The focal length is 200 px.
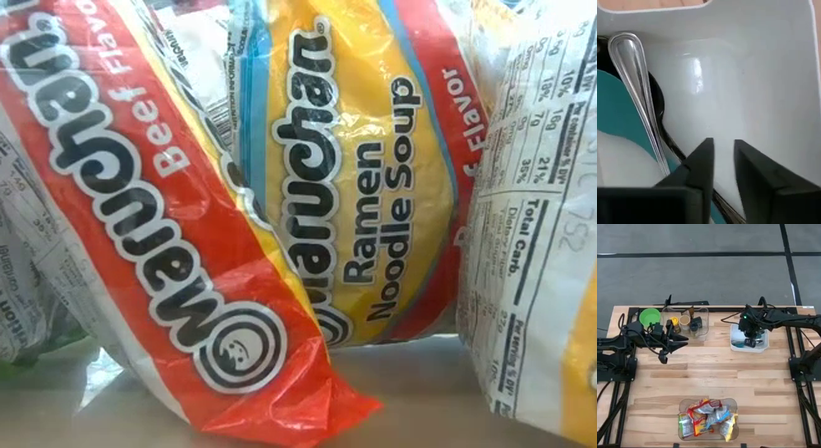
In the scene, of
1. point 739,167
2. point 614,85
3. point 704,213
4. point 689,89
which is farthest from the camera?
point 689,89

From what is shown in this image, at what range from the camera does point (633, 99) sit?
14.4 centimetres

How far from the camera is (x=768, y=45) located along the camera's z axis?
6.88 inches

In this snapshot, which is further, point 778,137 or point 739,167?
point 778,137

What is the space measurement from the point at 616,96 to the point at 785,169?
12.4 cm

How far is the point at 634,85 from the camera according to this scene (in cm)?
14.4

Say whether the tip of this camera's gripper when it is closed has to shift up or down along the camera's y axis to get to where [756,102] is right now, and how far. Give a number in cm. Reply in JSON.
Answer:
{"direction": "up", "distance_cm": 2.7}

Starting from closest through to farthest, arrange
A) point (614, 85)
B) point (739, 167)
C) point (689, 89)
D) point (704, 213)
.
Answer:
point (704, 213), point (739, 167), point (614, 85), point (689, 89)

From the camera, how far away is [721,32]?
168 millimetres

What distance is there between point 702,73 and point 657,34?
45 mm

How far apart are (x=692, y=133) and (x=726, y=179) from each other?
0.047 meters

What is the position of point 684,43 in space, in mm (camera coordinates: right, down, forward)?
(-19, -55, 163)

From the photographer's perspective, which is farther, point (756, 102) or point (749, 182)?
point (756, 102)

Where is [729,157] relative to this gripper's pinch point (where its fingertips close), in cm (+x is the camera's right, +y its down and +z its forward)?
(0.8, 1.9, 6.0)

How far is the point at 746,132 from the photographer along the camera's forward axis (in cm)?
17.5

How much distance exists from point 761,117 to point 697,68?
6.9 centimetres

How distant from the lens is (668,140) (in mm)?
157

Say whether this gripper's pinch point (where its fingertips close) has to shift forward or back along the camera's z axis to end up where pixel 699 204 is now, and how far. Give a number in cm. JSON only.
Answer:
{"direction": "back", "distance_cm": 6.4}

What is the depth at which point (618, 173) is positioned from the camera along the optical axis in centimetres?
15.7

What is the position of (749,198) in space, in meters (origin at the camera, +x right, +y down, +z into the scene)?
(0.016, 0.033, 0.077)

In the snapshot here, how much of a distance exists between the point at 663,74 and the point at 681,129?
4.6cm

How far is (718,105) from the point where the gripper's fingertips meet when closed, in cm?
6.5

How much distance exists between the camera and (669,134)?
0.162 metres

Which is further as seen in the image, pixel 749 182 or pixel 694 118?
pixel 694 118

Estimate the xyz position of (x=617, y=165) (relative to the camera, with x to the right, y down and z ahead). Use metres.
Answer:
(-0.072, 0.042, 0.157)

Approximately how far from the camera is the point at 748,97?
0.175 meters
